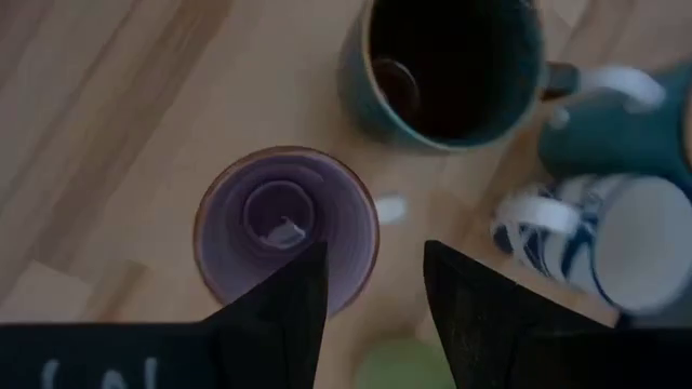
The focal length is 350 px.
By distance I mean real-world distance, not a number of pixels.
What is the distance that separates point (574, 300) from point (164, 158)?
0.381m

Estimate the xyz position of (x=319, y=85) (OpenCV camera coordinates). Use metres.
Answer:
(-0.021, -0.084, 0.261)

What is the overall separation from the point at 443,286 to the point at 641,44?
401 mm

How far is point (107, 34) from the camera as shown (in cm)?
22.4

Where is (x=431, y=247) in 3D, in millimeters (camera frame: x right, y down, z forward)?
(24, 14, 99)

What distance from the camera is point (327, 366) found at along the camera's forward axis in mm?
278

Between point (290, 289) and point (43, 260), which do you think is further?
point (43, 260)

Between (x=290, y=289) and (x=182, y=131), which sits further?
(x=182, y=131)

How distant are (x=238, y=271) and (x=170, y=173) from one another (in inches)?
4.36

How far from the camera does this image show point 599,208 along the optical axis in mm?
204

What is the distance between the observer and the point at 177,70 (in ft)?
0.775

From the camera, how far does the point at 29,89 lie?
0.215 meters

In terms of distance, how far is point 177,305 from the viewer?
9.70 inches

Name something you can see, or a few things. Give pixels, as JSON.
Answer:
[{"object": "central lilac mug", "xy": [285, 229]}]

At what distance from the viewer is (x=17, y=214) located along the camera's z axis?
0.218 metres

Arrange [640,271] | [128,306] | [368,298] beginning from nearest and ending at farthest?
[640,271] < [128,306] < [368,298]

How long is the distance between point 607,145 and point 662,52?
0.197 metres

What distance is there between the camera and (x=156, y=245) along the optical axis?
24.0cm
